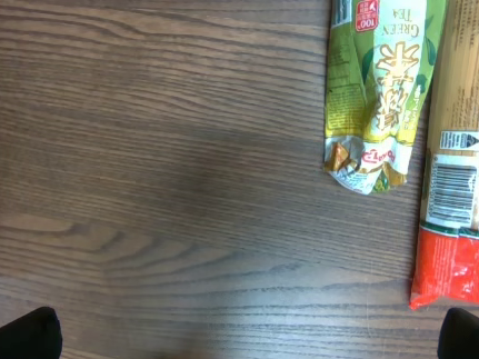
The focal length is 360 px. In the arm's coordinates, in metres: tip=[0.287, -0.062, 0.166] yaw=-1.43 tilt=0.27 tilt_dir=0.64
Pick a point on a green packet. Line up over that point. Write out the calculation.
Green packet: at (387, 31)
Spot straight below the gripper: (274, 195)
Gap right in the image ≈ 0.058 m
Gap up in the image ≈ 0.101 m
Image right, in the arm's axes = (cos(yaw), sin(yaw)) = (cos(-1.43), sin(-1.43)) = (0.140, -0.990)
Image up, in the arm's axes = (-sin(yaw), cos(yaw)) = (0.990, 0.140)
Move = gap right × image right + gap up × image up = 0.058 × (0.140, -0.990) + 0.101 × (0.990, 0.140) = (0.108, -0.043) m
Target = tip + move = (0.287, -0.062) + (0.108, -0.043) = (0.395, -0.105) m
Distance to move = √(0.108² + (-0.043)²) = 0.116 m
Already lined up (within 0.02 m)? 0.116 ≥ 0.02, so no
